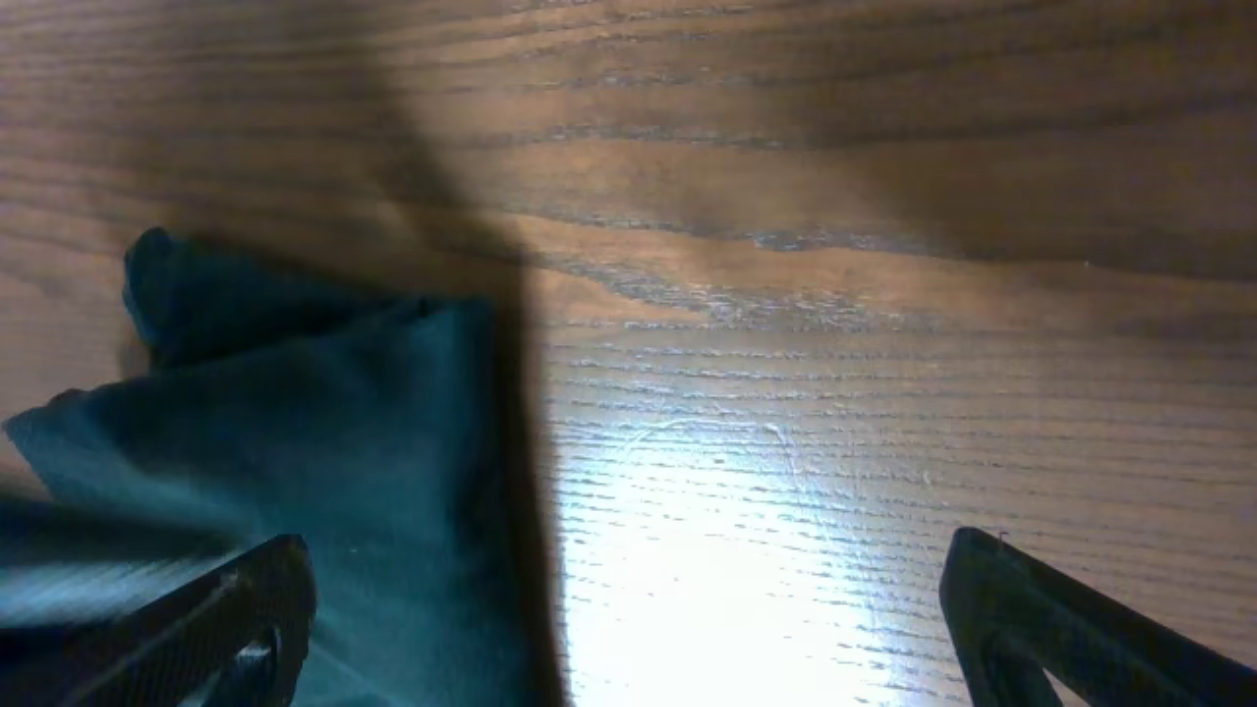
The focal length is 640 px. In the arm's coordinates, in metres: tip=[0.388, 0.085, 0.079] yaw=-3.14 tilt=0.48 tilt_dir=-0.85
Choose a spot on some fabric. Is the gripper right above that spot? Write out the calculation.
Fabric: pixel (303, 421)
Going straight down, the gripper lands at: (726, 452)
Error right in the picture ≈ -0.123 m
Error up in the picture ≈ 0.005 m
Picture right, in the arm's axes = (cos(yaw), sin(yaw)) = (cos(-3.14), sin(-3.14)) = (-1.000, -0.002)
Picture up, in the arm's axes = (-sin(yaw), cos(yaw)) = (0.002, -1.000)
Move = error right × picture right + error up × picture up = -0.123 × (-1.000, -0.002) + 0.005 × (0.002, -1.000) = (0.123, -0.005) m
Goal = tip + move = (0.388, 0.085) + (0.123, -0.005) = (0.511, 0.080) m
Length of the move = √(0.123² + (-0.005)²) = 0.123 m
Lined up (within 0.02 m)? 0.123 ≥ 0.02, so no
